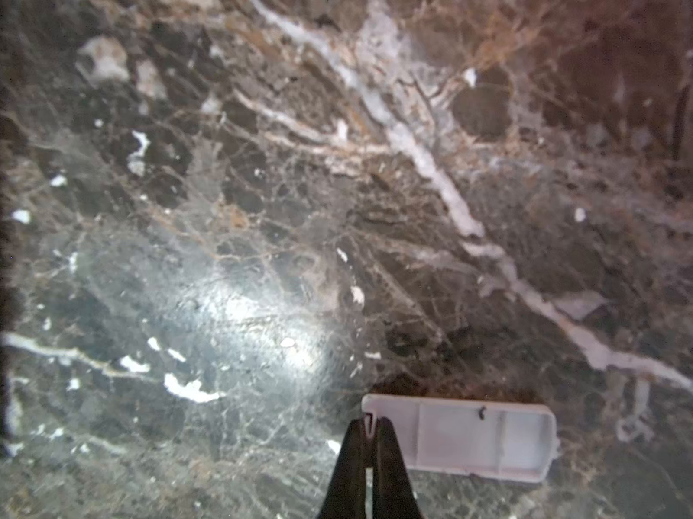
Q1. If you measured straight from the white battery cover at [462, 442] to the spot at [662, 381] with a ruler, what would you get?
(A) 0.018 meters
(B) 0.033 meters
(C) 0.118 meters
(D) 0.062 meters
A1. D

Q2. If I'm looking through this camera, how far away is the white battery cover at [462, 442]?
(A) 0.282 meters
(B) 0.093 meters
(C) 0.162 meters
(D) 0.490 meters
A2. B

Q3. Quick one: depth of the spot at [648, 412]?
(A) 0.040 meters
(B) 0.019 meters
(C) 0.169 meters
(D) 0.082 meters
A3. D

Q4. Would you say the spot at [30, 430] lies more than 0.07 meters from where the camera is?
(A) No
(B) Yes
A4. B

Q5. Tell me how far into the scene the spot at [631, 418] sits, measured from the camera.
(A) 0.127 meters
(B) 0.055 meters
(C) 0.083 meters
A5. C

Q6. how far away is the spot at [662, 381] from the camera in this shot
(A) 0.038 meters
(B) 0.080 meters
A6. B

Q7. Can you estimate how far the spot at [426, 238] is from the spot at [648, 412]?
(A) 0.042 meters
(B) 0.020 meters
(C) 0.086 meters
A7. C

